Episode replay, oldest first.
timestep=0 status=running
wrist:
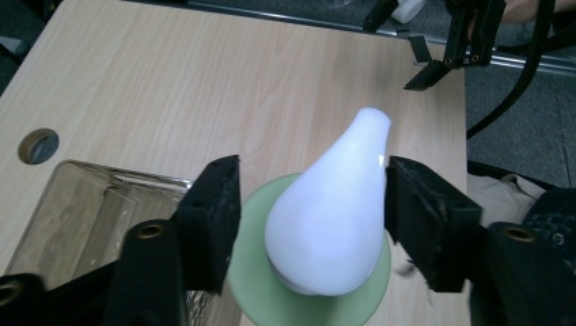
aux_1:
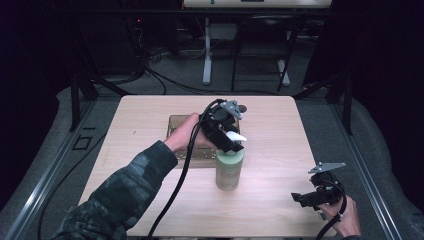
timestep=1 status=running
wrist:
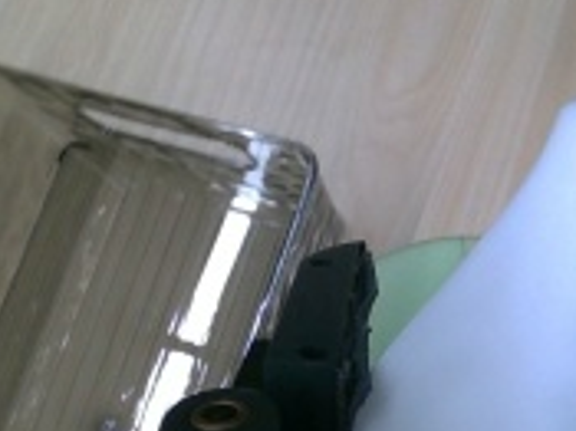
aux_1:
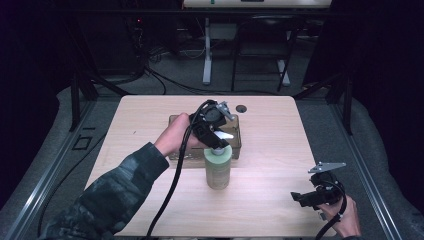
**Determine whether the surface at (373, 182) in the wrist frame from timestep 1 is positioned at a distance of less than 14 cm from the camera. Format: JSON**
{"value": false}

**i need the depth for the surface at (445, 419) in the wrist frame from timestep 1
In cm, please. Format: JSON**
{"value_cm": 8.0}

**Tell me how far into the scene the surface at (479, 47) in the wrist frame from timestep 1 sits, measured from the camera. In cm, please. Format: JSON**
{"value_cm": 35.4}

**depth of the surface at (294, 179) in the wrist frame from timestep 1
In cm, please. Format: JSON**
{"value_cm": 30.9}

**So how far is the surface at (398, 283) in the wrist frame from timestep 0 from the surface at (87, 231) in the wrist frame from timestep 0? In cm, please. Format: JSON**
{"value_cm": 33.6}

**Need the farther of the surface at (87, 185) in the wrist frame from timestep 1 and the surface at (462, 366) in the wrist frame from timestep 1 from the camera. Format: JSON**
{"value": "surface at (87, 185) in the wrist frame from timestep 1"}

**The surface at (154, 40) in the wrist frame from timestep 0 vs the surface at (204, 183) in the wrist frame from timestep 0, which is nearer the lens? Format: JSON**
{"value": "surface at (204, 183) in the wrist frame from timestep 0"}

